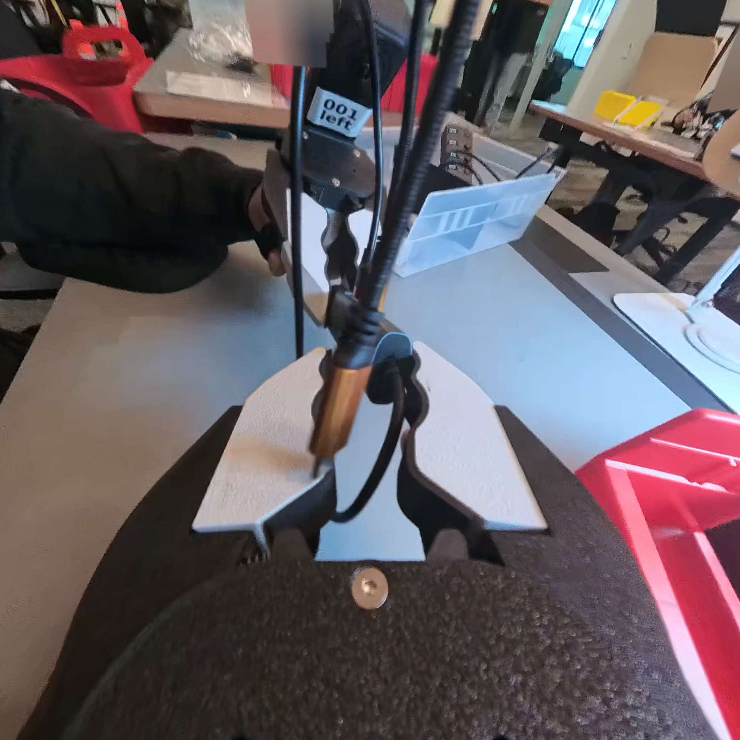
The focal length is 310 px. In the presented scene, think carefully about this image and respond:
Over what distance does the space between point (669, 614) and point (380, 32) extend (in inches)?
12.13

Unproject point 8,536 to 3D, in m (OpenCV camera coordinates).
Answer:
(-0.191, 0.088, 0.164)

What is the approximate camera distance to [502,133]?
458.2 centimetres

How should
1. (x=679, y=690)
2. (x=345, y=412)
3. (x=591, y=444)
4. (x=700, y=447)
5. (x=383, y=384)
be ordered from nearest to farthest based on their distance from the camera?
(x=679, y=690)
(x=345, y=412)
(x=383, y=384)
(x=700, y=447)
(x=591, y=444)

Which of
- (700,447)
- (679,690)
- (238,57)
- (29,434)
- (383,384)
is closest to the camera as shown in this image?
(679,690)

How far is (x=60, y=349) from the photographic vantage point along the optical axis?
244 mm

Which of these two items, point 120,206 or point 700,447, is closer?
point 700,447

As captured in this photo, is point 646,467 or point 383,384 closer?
point 383,384

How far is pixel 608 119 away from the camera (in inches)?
68.54

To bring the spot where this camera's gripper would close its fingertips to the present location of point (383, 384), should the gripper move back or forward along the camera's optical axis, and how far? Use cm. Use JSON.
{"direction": "back", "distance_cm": 2.7}

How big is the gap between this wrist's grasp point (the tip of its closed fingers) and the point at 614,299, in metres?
0.436

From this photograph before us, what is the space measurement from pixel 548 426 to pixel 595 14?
644.9 centimetres

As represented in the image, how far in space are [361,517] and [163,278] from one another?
283mm

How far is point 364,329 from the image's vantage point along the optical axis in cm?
7.0

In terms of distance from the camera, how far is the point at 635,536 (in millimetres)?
157

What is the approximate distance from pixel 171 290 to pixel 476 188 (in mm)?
334

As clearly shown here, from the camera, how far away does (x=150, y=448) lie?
204mm

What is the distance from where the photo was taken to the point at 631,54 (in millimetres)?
3637

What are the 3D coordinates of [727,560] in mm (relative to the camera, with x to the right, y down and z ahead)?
(230, 122, 200)

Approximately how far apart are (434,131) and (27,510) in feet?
0.864

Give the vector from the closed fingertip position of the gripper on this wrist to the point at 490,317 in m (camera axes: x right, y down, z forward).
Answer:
(0.138, -0.052, 0.212)

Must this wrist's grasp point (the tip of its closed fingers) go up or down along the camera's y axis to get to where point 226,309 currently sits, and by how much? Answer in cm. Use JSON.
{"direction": "up", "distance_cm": 5.1}

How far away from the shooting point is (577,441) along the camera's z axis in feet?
0.850

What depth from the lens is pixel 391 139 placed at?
1.517 ft

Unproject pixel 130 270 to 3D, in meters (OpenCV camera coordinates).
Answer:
(-0.226, -0.094, 0.293)

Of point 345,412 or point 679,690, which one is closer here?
point 679,690

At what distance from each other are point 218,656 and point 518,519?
5.6 cm
